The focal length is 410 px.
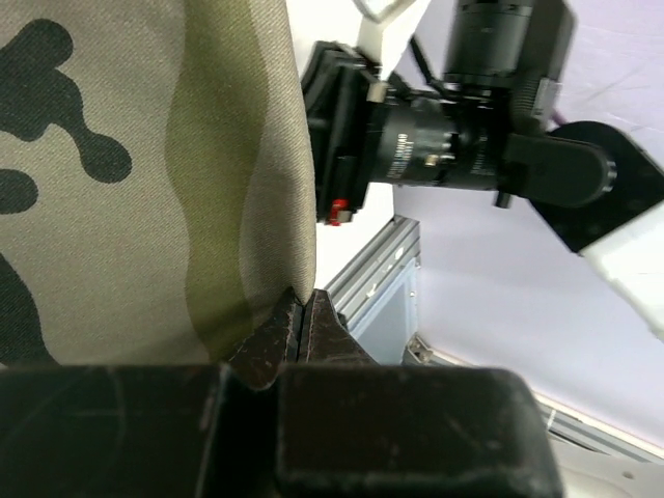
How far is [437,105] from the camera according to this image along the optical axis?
0.253 meters

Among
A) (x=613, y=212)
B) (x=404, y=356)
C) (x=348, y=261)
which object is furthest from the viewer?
(x=404, y=356)

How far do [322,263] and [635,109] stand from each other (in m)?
0.319

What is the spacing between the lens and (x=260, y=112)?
0.118 meters

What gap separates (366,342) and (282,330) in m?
0.500

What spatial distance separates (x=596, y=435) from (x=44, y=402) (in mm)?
753

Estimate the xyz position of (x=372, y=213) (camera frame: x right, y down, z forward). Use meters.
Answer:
(0.058, -0.048, 0.489)

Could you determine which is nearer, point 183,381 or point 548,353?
point 183,381

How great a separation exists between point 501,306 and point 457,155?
404 mm

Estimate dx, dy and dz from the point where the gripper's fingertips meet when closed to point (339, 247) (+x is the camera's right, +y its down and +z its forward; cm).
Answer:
(2.3, -2.3, 30.2)

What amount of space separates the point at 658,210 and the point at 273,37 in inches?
8.16

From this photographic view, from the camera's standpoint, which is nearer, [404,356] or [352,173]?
[352,173]

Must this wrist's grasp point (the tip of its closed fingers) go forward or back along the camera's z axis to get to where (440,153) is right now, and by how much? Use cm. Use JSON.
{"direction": "forward", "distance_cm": 10.4}

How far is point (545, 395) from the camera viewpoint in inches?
25.46

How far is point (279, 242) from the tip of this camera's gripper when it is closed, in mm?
27

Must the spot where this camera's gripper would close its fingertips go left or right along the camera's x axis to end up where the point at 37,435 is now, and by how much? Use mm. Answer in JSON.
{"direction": "left", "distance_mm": 17}

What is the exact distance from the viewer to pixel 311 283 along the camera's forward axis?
0.137 meters

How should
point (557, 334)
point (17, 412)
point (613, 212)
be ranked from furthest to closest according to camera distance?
point (557, 334), point (613, 212), point (17, 412)

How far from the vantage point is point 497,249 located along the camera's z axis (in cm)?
53.9

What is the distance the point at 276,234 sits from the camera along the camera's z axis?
5.28 inches

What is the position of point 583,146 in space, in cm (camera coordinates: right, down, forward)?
(13.2, -5.4, 20.5)

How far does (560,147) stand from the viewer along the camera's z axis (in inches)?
8.37

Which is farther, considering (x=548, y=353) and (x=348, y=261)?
(x=548, y=353)

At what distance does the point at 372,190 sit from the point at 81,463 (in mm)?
458

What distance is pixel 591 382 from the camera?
22.58 inches

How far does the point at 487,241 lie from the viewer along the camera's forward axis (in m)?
0.540

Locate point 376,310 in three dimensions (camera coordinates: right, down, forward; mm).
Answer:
(73, 81, 577)
